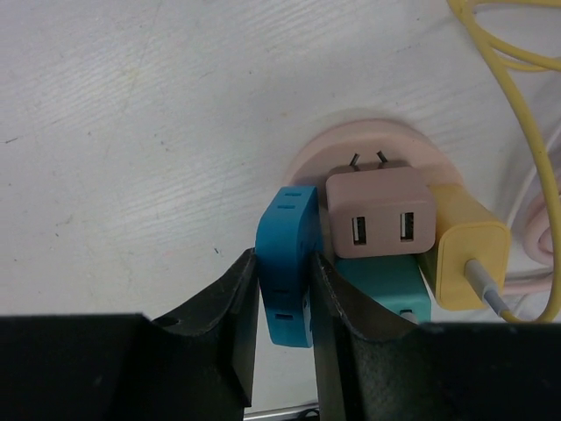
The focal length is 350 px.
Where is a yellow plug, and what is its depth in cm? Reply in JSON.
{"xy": [470, 232], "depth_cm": 14.3}
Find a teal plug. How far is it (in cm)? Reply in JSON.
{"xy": [390, 280], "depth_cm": 15.8}
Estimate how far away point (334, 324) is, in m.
0.071
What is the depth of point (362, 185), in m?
0.159
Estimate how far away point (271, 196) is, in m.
0.209
